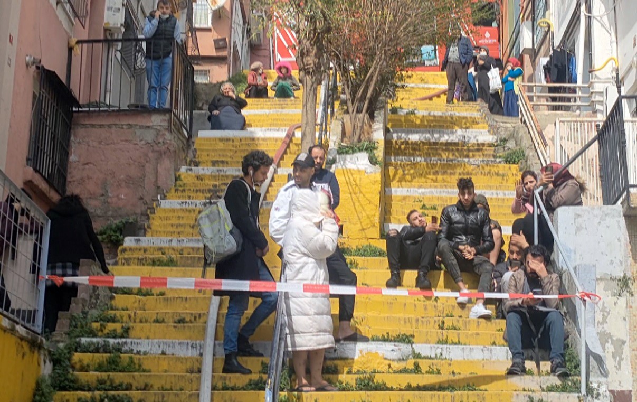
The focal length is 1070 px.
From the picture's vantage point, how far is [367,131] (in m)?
16.8

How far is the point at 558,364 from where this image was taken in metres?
9.97

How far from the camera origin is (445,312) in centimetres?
1120

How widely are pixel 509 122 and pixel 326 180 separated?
800 centimetres

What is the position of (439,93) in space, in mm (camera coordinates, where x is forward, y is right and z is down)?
(23797, 2699, -2394)

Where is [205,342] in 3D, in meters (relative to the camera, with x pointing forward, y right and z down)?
(10.26, -1.08, 1.36)

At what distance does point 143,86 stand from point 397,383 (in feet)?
44.9

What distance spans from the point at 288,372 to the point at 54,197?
20.2 feet

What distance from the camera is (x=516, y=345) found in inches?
396

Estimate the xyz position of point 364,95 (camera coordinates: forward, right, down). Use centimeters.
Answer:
(1703, 73, -168)

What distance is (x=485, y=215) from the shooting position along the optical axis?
12188mm

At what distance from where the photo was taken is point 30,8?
14.2 meters

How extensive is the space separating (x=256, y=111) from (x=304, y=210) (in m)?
10.1

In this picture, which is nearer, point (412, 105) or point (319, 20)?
point (319, 20)

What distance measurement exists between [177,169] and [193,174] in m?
0.26

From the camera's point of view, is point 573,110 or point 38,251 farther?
point 573,110

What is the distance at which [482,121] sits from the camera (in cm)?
1941

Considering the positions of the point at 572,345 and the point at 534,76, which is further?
the point at 534,76

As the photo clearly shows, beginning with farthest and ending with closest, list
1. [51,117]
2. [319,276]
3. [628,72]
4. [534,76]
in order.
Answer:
[534,76] → [628,72] → [51,117] → [319,276]

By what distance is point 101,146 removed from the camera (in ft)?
50.4

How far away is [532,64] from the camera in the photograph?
3231 centimetres

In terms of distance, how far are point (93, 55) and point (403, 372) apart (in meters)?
10.0

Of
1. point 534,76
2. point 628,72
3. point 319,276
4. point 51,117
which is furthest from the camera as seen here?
point 534,76
